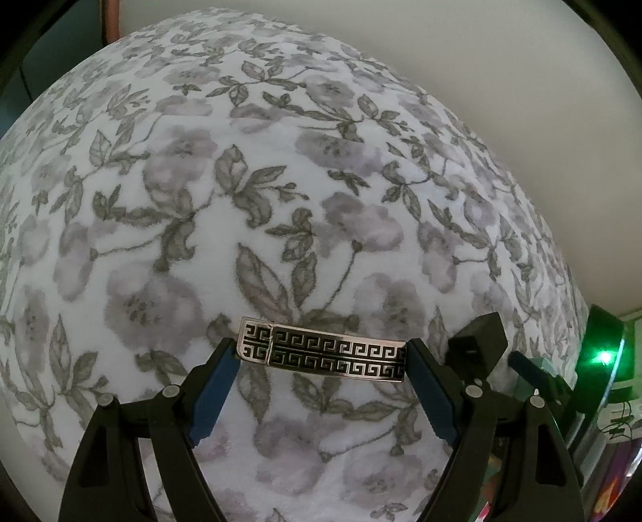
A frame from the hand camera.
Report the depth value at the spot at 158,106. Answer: approx. 164 millimetres
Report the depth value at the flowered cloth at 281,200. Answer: approx. 171 millimetres
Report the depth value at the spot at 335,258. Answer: approx. 171 millimetres
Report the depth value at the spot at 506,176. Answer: approx. 301 millimetres
